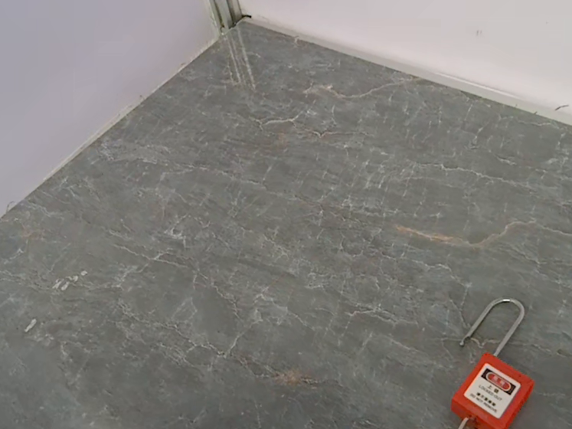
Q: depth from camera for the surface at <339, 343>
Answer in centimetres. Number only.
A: 41.5
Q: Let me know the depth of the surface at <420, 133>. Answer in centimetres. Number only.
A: 56.0
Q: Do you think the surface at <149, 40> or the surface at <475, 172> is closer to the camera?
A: surface at <475, 172>
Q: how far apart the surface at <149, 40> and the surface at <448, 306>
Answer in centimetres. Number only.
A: 55.6
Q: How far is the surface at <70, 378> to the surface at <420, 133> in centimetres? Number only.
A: 41.4
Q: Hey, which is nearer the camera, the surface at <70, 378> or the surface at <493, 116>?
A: surface at <70, 378>
